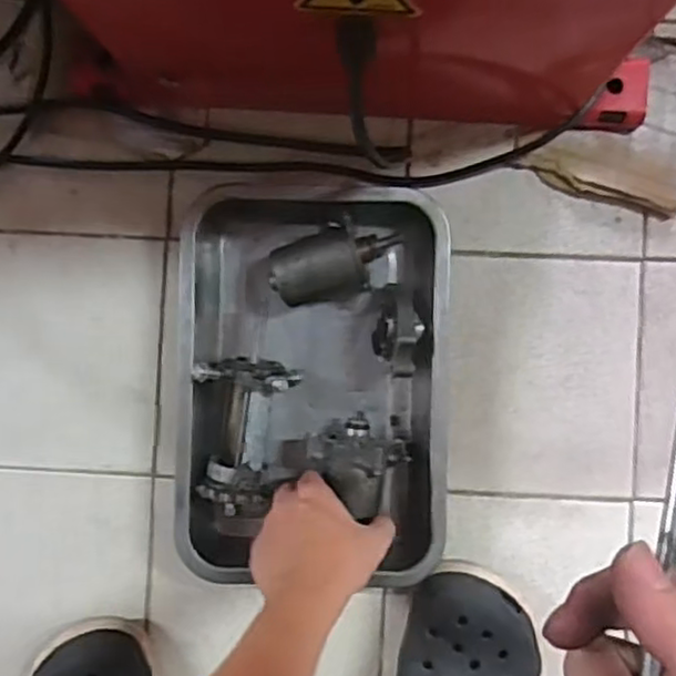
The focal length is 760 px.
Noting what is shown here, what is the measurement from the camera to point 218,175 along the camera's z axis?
2.155 ft

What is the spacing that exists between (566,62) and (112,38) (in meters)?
0.356

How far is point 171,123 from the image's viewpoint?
64.4 centimetres

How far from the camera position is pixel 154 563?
0.647 metres

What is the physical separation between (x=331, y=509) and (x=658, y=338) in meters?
0.324

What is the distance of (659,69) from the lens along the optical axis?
63.2cm

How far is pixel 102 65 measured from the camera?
62.3cm

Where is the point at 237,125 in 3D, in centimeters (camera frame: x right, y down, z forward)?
(-8.7, -18.4, 65.3)

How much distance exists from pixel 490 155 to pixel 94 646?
0.513 metres

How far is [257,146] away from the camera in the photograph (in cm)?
65.8

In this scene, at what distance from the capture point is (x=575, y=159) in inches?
24.97

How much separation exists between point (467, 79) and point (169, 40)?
246 millimetres

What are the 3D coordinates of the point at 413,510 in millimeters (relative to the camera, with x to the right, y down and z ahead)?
(62, 142, 625)

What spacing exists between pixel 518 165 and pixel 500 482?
10.50 inches

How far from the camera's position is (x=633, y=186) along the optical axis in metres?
0.630

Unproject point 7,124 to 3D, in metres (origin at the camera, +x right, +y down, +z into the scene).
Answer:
(-0.294, -0.189, 0.669)

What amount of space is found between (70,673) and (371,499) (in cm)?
27.5

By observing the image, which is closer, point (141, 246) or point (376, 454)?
point (376, 454)

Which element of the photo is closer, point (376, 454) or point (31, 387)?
point (376, 454)

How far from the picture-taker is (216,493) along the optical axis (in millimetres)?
589
